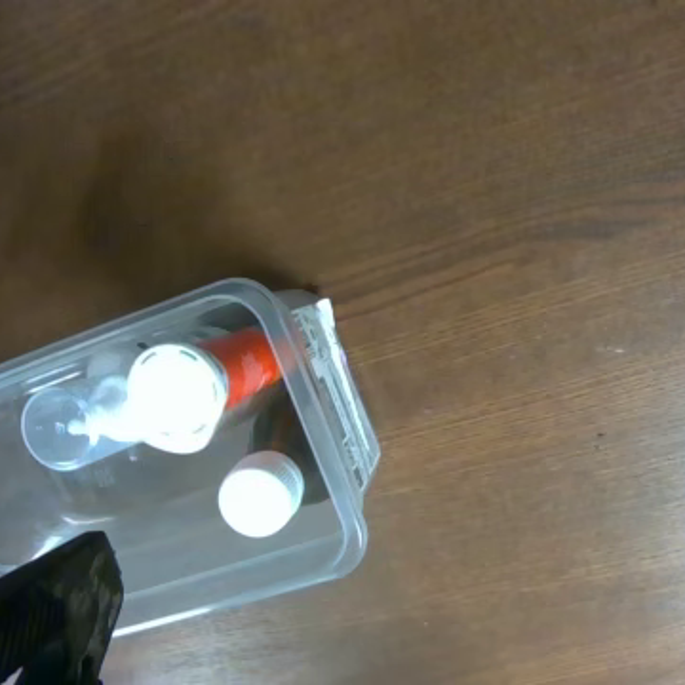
**Question:** width of the white cap seen at [261, 491]?
**Answer:** ~1.4 inches

**Question:** Distance of the white cap seen at [261, 491] from the lens?
**Answer:** ~9.5 inches

